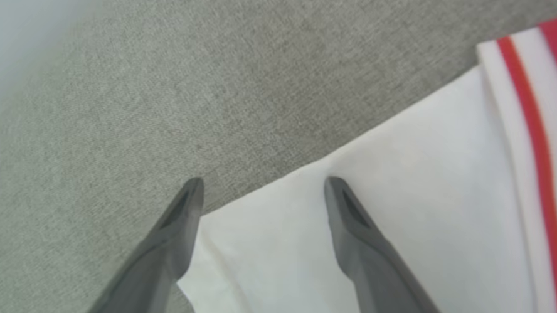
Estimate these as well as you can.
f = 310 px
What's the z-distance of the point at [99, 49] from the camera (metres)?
0.124
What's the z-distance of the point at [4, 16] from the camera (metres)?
0.232
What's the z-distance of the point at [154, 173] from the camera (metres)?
0.108
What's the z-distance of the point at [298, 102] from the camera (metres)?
0.099
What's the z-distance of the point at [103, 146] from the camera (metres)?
0.117
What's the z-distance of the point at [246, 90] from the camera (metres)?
0.101
